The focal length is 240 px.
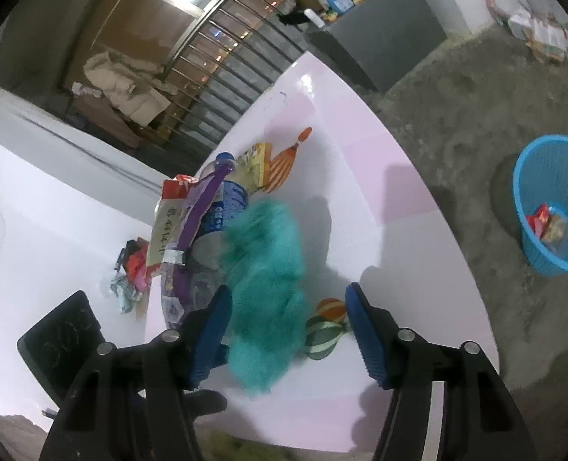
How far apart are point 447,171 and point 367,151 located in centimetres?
55.3

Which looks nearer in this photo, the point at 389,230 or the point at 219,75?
the point at 389,230

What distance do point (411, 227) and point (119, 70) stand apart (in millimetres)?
2150

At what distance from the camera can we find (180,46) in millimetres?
1537

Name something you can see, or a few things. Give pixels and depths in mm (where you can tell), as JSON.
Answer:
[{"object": "clear plastic bottle", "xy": [221, 206]}, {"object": "pink-white table", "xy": [397, 248], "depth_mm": 147}, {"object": "blue basket", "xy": [528, 209]}, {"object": "small striped green-and-orange wrapper", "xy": [327, 334], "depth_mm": 149}]

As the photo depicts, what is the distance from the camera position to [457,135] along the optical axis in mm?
560

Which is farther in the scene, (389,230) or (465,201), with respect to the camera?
(465,201)

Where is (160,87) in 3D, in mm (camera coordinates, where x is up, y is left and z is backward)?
(1244, 1083, -1566)

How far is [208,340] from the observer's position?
0.091m

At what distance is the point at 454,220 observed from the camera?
19.97 inches

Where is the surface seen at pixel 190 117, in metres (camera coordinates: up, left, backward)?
(1.206, 1.009, -2.179)

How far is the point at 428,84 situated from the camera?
701mm

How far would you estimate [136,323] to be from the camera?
140.5 cm

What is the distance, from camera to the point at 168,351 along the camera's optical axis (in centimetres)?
7.1

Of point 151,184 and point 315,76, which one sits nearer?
point 315,76

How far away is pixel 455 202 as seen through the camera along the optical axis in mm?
521

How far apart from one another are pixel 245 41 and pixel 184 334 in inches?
94.81

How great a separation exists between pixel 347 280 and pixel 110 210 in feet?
4.860
